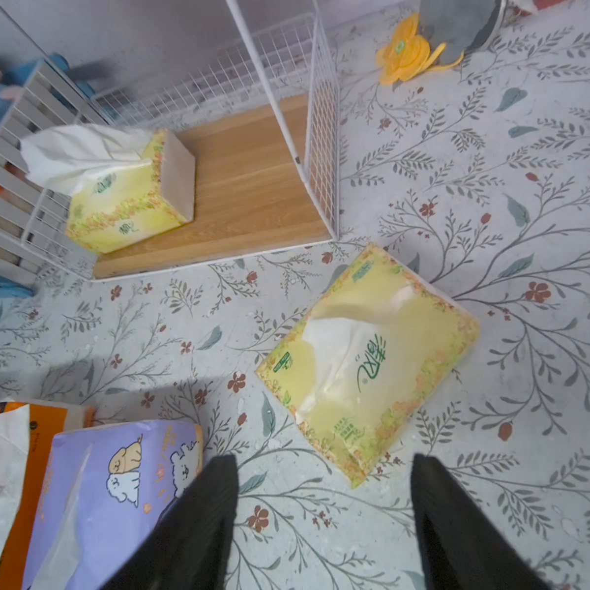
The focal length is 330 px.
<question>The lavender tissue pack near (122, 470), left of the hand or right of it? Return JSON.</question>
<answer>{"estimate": "left"}</answer>
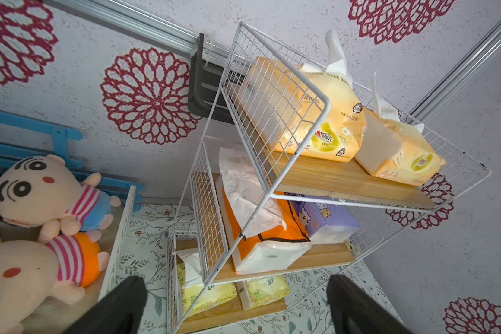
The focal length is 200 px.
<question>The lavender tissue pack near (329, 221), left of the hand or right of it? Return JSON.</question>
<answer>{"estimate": "right"}</answer>
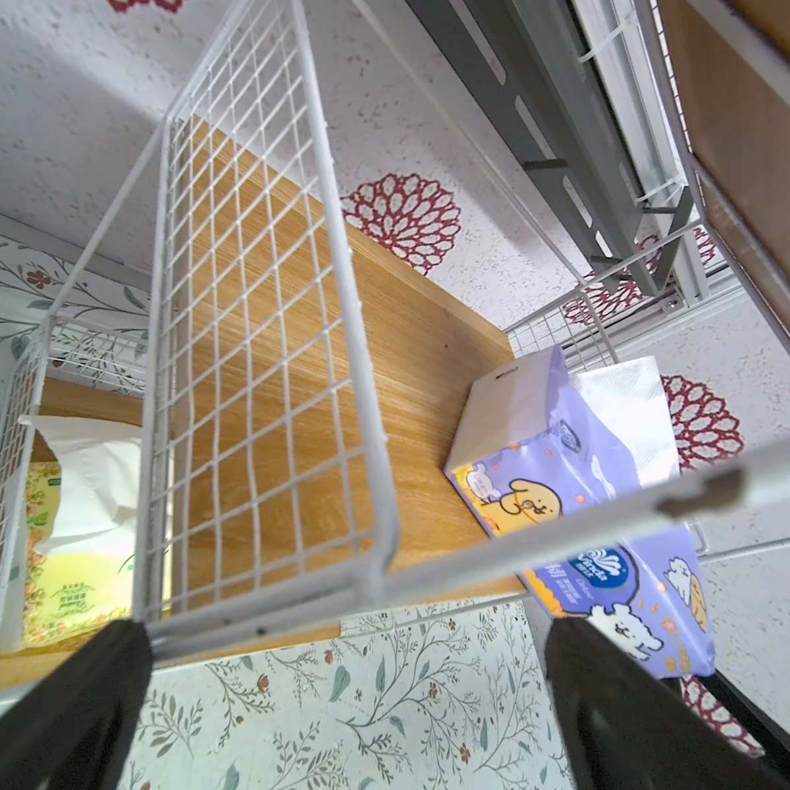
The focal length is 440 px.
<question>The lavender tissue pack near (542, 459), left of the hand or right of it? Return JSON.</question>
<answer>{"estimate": "right"}</answer>
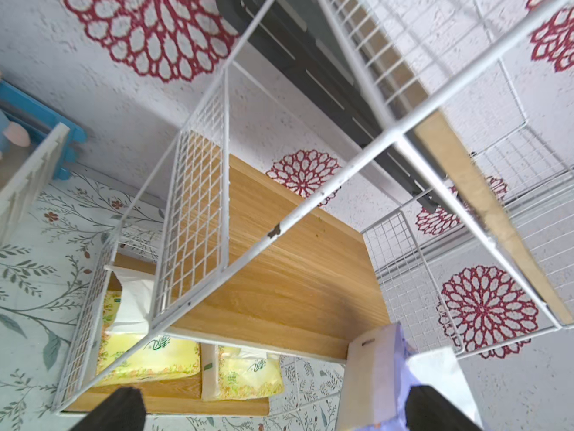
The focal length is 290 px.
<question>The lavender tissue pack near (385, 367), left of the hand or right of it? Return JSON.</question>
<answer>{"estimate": "right"}</answer>
